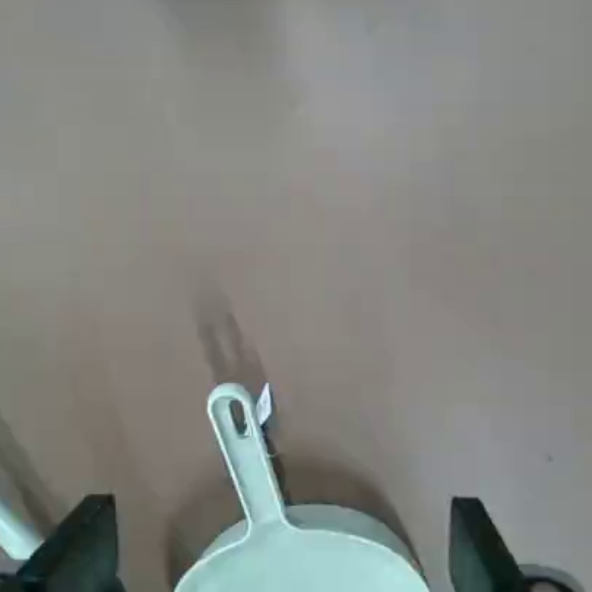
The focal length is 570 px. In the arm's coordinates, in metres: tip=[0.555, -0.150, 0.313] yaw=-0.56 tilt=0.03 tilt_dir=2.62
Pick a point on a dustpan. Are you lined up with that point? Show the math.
Dustpan: at (306, 583)
Going straight down, the gripper lands at: (325, 333)
Error right in the picture ≈ -0.019 m
Error up in the picture ≈ -0.226 m
Picture right, in the arm's axes = (cos(yaw), sin(yaw)) = (cos(-0.56), sin(-0.56)) = (0.847, -0.531)
Picture up, in the arm's axes = (-sin(yaw), cos(yaw)) = (0.531, 0.847)
Move = error right * picture right + error up * picture up = -0.019 * (0.847, -0.531) + (-0.226) * (0.531, 0.847) = (-0.136, -0.181) m
Target = tip + move = (0.555, -0.150) + (-0.136, -0.181) = (0.419, -0.331) m
Distance to move = sqrt((-0.136)^2 + (-0.181)^2) = 0.226 m
Lined up (within 0.02 m)? 0.226 >= 0.02, so no
